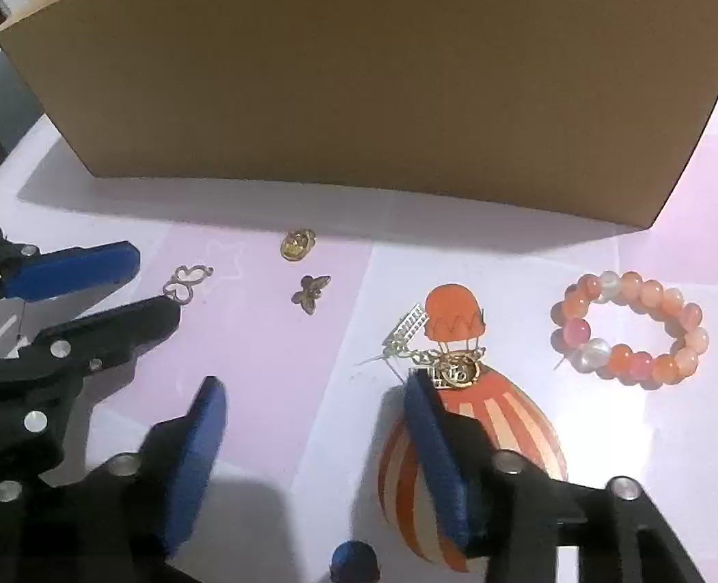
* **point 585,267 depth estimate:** 5.8 in
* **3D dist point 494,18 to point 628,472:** 5.6 in
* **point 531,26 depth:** 3.7 in
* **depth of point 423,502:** 4.5 in
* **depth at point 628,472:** 4.2 in
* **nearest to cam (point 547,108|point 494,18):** Point 494,18
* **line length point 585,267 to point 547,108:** 2.5 in
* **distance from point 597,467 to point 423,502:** 2.3 in
